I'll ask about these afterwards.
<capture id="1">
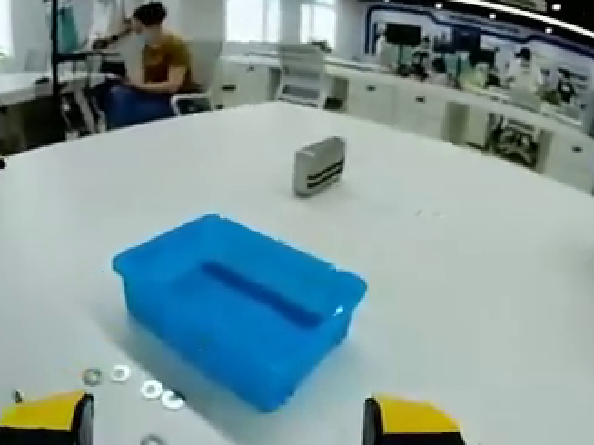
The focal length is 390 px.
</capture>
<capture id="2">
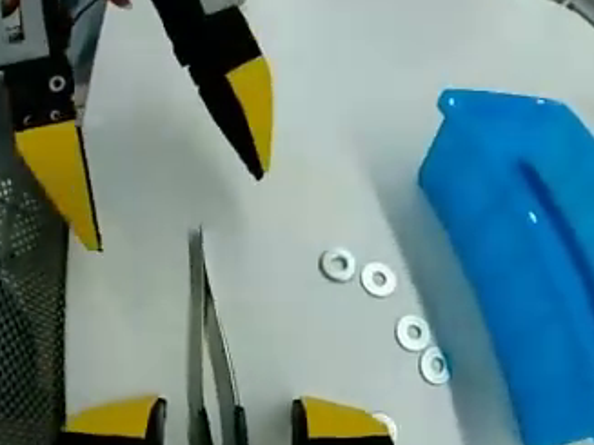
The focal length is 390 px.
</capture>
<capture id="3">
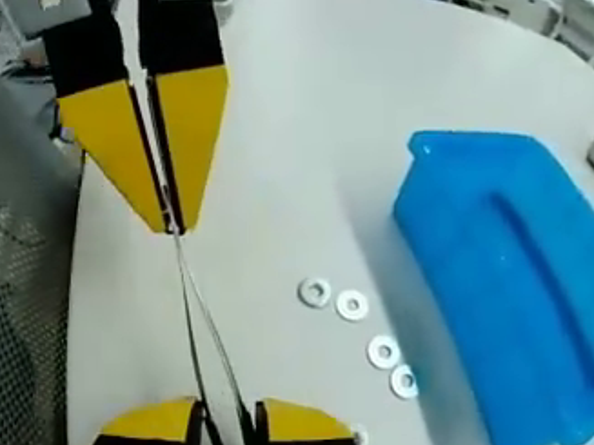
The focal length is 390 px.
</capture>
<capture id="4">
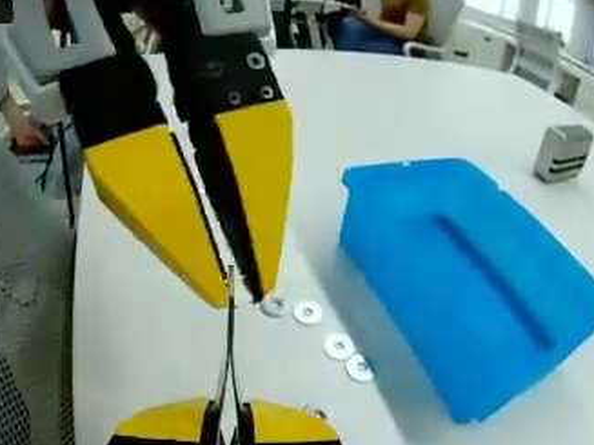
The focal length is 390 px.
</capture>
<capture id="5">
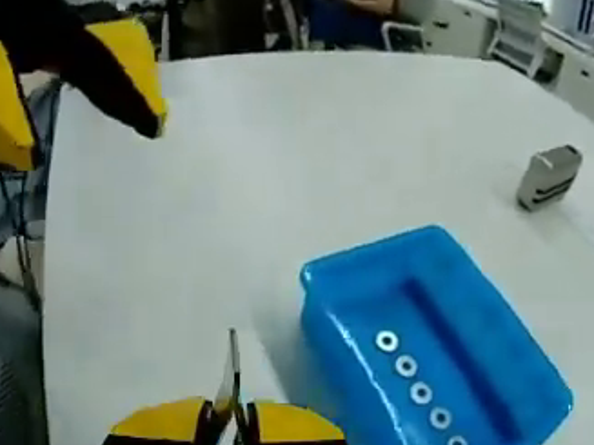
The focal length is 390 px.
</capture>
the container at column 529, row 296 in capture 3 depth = 20.1 cm.
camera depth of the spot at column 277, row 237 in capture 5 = 32.0 cm.
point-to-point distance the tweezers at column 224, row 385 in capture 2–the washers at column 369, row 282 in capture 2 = 7.3 cm.
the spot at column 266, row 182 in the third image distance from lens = 22.2 cm.
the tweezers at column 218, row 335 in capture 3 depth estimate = 15.7 cm.
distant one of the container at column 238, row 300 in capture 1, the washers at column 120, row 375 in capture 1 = The container.
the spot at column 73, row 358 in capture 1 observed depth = 23.7 cm.
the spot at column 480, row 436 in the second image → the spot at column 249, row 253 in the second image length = 12.8 cm.
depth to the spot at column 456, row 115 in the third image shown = 32.9 cm.
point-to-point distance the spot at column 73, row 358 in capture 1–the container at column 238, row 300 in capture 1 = 14.9 cm.
